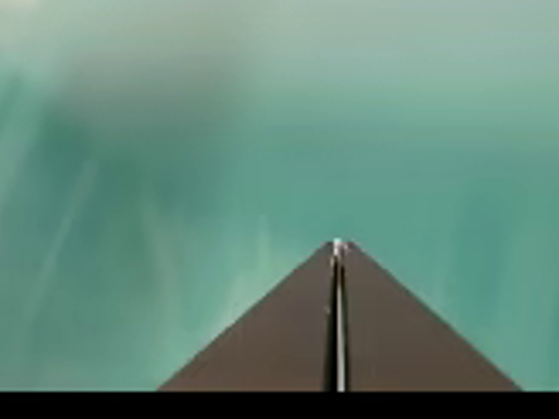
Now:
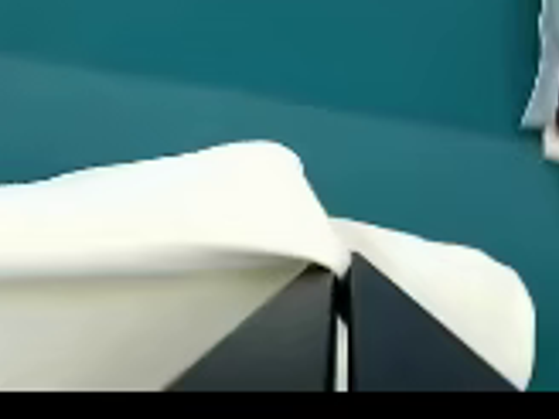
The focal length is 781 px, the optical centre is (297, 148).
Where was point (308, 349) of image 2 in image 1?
on the gripper
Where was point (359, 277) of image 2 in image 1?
on the gripper
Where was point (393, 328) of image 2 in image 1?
on the gripper
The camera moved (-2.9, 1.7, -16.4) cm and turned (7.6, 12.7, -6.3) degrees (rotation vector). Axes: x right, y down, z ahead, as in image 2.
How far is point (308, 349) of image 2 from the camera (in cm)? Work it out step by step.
Match in image 1: it moves with the camera, so can't triangulate
Estimated depth: about 11.7 cm
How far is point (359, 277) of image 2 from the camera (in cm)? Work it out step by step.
Match in image 1: it moves with the camera, so can't triangulate
Estimated depth: about 14.6 cm
